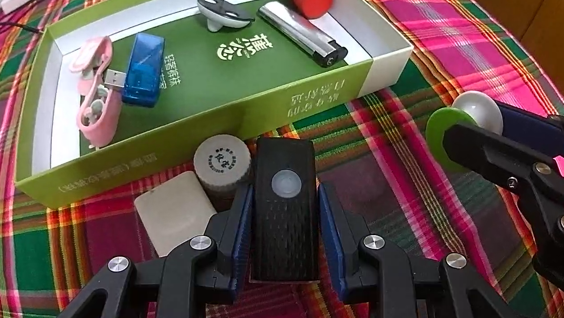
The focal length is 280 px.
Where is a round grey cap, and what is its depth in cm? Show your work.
Position in the image: (221, 161)
Edge pixels: (202, 184), (241, 140)
Size in pixels = √((241 − 202)² + (184 − 140)²) = 59 px
True size ≈ 2.7 cm
Depth = focal length × true size ÷ size in pixels = 280 × 2.7 ÷ 59 = 12.8 cm
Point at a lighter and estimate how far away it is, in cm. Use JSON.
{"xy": [302, 33], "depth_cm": 19.0}
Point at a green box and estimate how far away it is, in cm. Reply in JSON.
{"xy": [177, 145], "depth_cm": 12.2}
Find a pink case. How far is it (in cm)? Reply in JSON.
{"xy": [94, 87], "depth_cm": 14.0}
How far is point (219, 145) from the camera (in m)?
0.12
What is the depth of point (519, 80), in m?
0.20
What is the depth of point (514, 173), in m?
0.07
